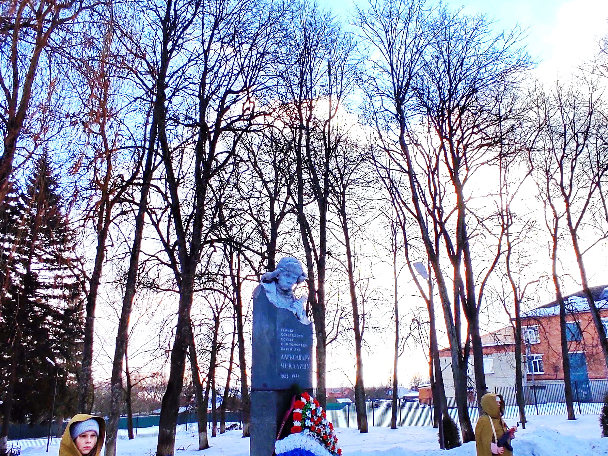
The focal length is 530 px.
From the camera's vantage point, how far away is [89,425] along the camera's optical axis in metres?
3.44

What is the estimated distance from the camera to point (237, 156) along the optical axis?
52.0 ft

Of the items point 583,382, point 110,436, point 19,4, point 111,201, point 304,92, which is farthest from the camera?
point 583,382

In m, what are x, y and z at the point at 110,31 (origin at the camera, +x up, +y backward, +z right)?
(2.43, -6.67, -2.39)

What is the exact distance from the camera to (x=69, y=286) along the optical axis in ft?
47.8

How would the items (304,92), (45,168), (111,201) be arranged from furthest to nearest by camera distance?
(304,92), (111,201), (45,168)

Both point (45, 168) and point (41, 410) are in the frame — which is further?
point (41, 410)

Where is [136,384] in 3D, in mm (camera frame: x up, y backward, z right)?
(-5995, -20232, -6407)

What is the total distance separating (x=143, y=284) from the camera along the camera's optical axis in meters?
16.2

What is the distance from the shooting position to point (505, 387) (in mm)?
37231

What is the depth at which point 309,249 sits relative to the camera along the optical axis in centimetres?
1880

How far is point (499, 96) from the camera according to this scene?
15.5m

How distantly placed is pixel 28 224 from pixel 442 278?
1086 centimetres

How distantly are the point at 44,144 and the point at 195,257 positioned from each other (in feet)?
25.4

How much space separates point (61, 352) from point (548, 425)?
2403 cm

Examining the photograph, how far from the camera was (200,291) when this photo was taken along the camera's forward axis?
1852 centimetres

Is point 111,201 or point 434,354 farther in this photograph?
point 434,354

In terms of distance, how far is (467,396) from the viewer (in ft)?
54.2

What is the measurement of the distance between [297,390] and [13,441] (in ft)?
108

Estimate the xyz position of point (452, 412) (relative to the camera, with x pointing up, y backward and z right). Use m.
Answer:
(-11.66, -32.84, 9.38)

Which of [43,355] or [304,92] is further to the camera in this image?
[43,355]

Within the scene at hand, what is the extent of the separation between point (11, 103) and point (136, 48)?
5751 millimetres

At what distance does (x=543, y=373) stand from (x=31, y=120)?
4070cm
